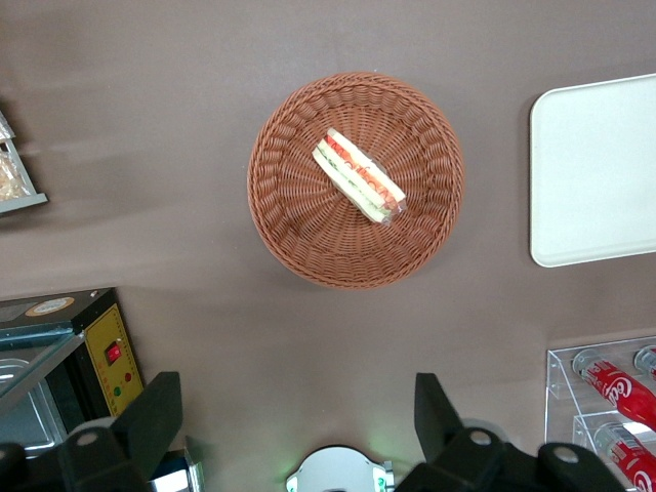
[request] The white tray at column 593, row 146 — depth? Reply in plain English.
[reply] Depth: 0.581 meters.
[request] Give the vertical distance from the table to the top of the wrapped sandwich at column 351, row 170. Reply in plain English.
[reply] Its top is 0.129 meters up.
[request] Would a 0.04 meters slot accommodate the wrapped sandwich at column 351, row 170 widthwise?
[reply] No.
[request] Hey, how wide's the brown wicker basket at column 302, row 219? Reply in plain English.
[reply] I'd estimate 0.289 meters.
